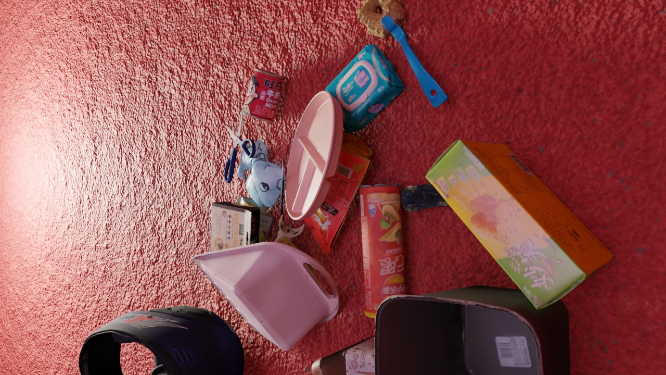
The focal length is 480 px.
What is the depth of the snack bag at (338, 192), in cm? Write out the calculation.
Edges: (361, 139), (315, 238)
Real size parallel to the image plane ≈ 19.9 cm
Apparent size = √((361 - 315)² + (238 - 139)²) = 109 px
Distance = focal length · real size / apparent size = 480 · 19.9 / 109 = 87.6 cm
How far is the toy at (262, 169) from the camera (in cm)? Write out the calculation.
Edges: (241, 145), (279, 198)
Real size parallel to the image plane ≈ 13.5 cm
Apparent size = √((279 - 241)² + (198 - 145)²) = 65 px
Distance = focal length · real size / apparent size = 480 · 13.5 / 65 = 99.7 cm
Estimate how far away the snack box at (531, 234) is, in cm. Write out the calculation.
Edges: (454, 141), (577, 285)
Real size parallel to the image plane ≈ 24.1 cm
Apparent size = √((577 - 454)² + (285 - 141)²) = 189 px
Distance = focal length · real size / apparent size = 480 · 24.1 / 189 = 61.2 cm
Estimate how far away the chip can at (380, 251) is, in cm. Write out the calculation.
Edges: (368, 185), (374, 318)
Real size parallel to the image plane ≈ 21.8 cm
Apparent size = √((374 - 368)² + (318 - 185)²) = 133 px
Distance = focal length · real size / apparent size = 480 · 21.8 / 133 = 78.7 cm
